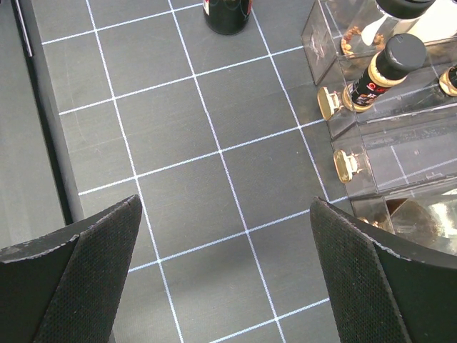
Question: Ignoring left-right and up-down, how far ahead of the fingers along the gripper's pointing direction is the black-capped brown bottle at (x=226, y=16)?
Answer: 29.4cm in the pointing direction.

